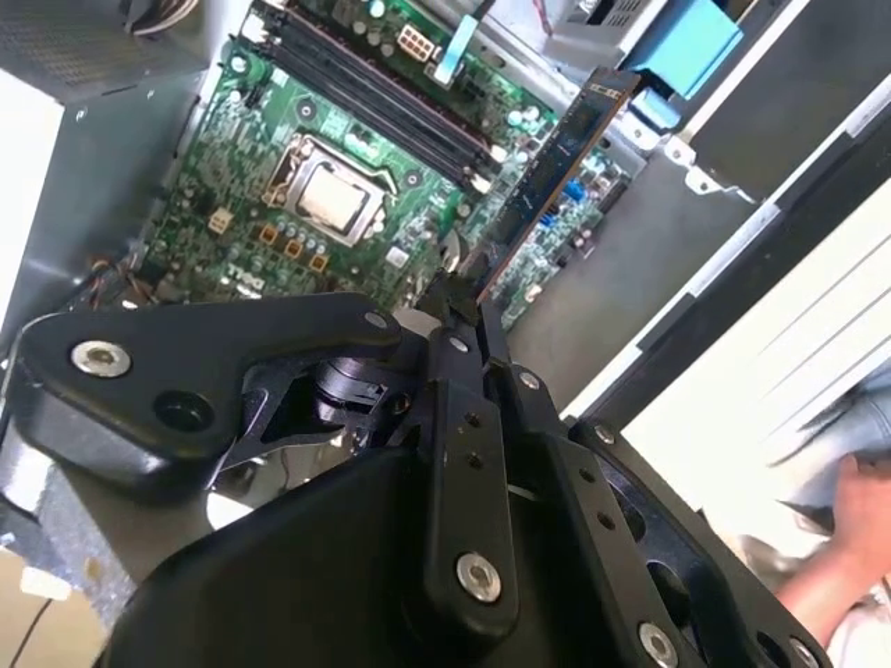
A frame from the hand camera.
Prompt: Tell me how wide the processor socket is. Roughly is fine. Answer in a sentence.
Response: It's about 2 in across.

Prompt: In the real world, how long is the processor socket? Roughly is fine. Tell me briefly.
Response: 3 in, roughly.

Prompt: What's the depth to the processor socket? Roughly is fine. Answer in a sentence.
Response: I'd say 14 in.

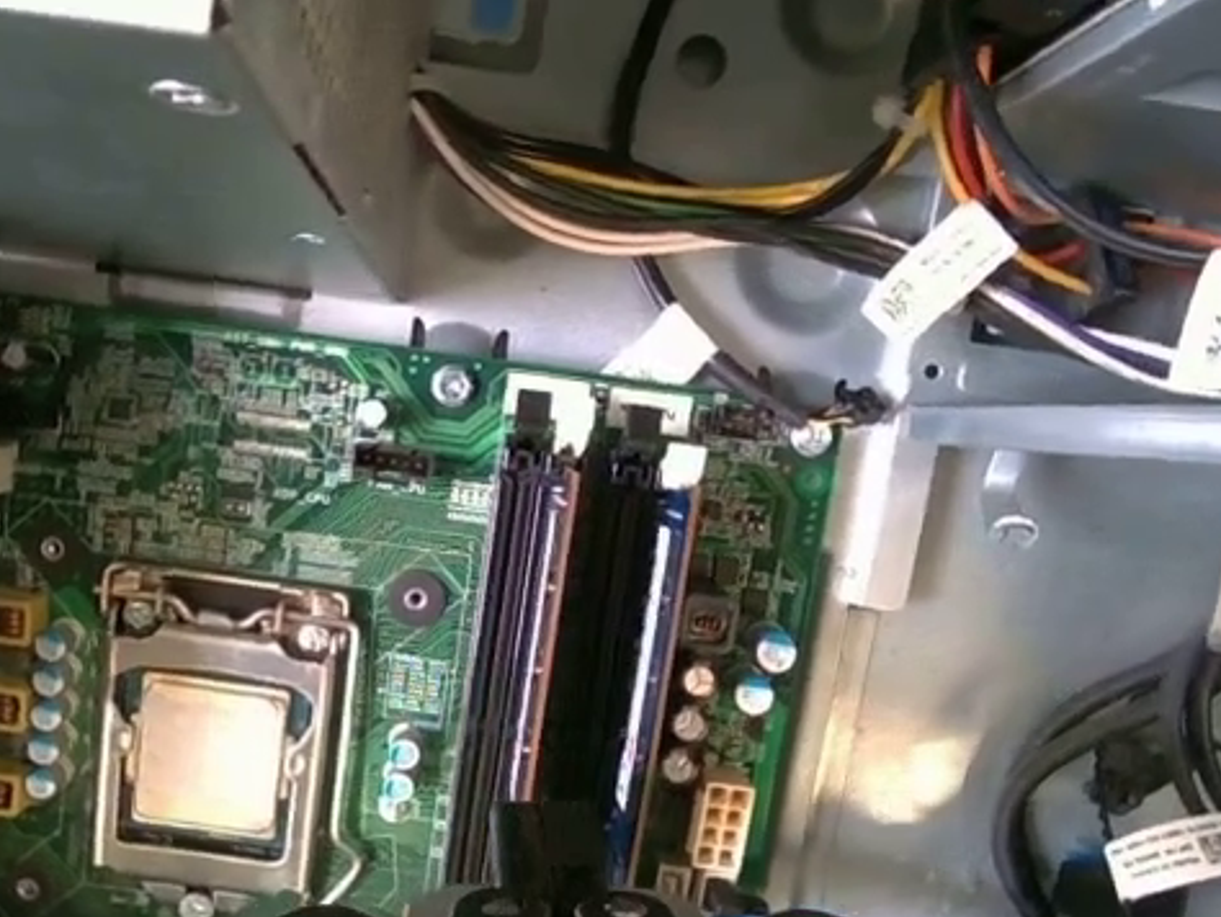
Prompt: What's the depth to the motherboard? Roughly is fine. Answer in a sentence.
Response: I'd say 8 in.

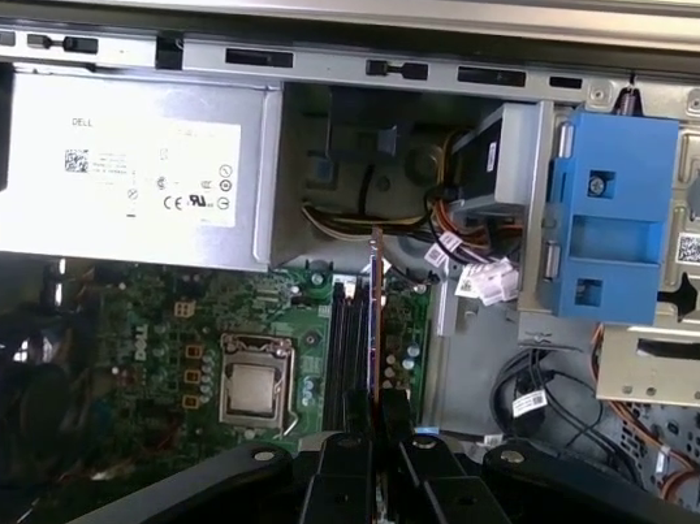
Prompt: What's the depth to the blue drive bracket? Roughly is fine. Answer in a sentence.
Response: I'd say 8 in.

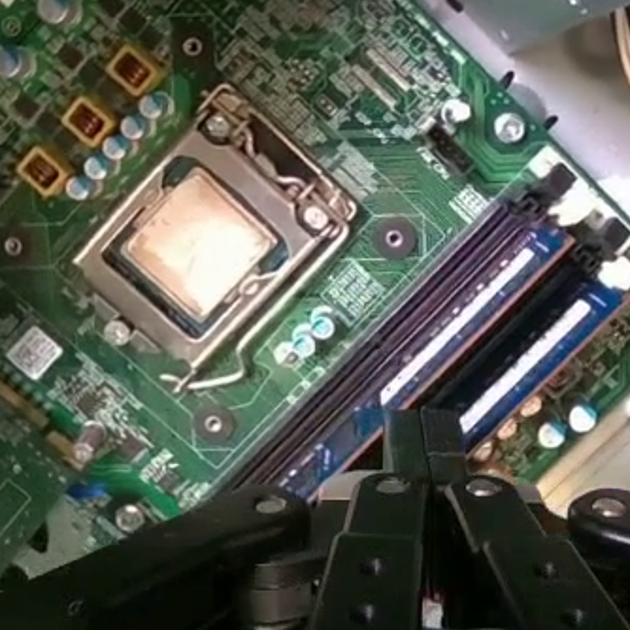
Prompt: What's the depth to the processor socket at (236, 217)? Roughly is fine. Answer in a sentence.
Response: I'd say 8 in.

